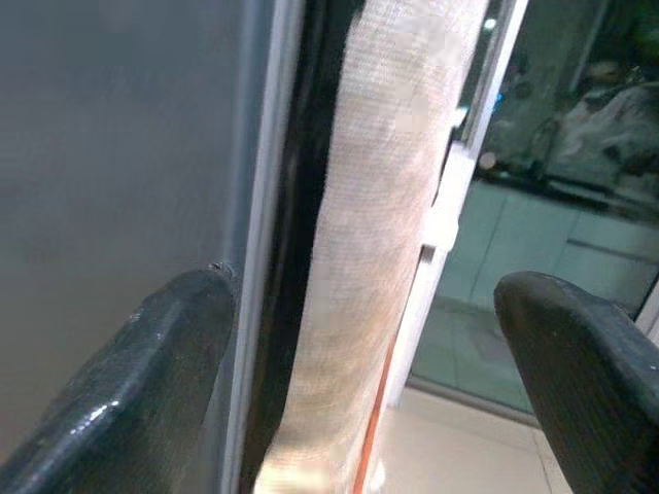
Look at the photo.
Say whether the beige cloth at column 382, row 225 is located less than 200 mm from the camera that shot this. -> yes
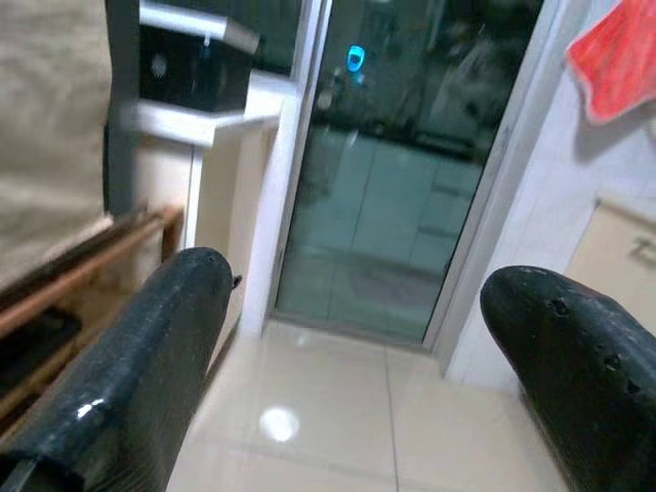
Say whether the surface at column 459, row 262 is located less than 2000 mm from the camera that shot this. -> yes
